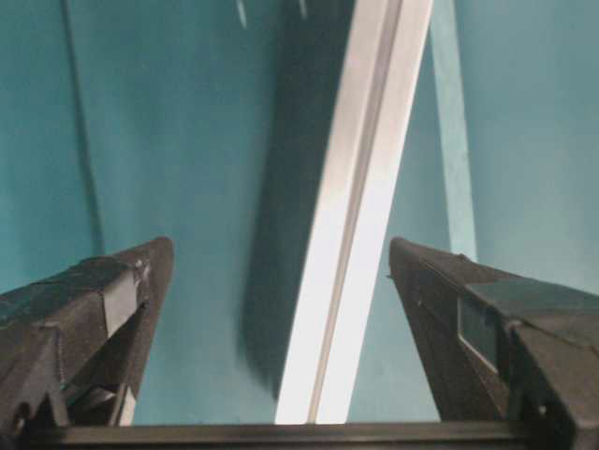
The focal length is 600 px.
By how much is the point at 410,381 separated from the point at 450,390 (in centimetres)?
17.6

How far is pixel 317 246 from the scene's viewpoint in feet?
0.85

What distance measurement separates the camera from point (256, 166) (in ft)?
0.95

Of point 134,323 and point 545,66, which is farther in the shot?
point 545,66

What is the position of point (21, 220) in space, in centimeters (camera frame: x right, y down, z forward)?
(-13.7, 0.0, 30.4)

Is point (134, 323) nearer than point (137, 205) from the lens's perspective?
Yes

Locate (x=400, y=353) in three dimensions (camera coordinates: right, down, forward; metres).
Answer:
(0.055, 0.066, 0.295)

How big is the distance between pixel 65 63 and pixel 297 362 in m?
0.18

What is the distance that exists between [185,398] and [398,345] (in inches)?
4.41

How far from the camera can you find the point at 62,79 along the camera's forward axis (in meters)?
0.29

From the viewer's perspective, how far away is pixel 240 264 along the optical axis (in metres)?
0.30

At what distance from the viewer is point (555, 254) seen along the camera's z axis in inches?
11.00

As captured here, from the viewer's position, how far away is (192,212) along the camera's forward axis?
0.969 ft

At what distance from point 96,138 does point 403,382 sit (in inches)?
7.70

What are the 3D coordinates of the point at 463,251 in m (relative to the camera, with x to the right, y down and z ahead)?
(0.084, 0.015, 0.284)

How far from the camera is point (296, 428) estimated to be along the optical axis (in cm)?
7.7

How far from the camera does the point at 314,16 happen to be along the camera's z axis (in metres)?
0.28

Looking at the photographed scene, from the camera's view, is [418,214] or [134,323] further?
[418,214]

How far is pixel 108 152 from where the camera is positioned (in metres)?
0.30

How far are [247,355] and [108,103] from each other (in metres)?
0.14

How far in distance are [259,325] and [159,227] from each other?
70 millimetres
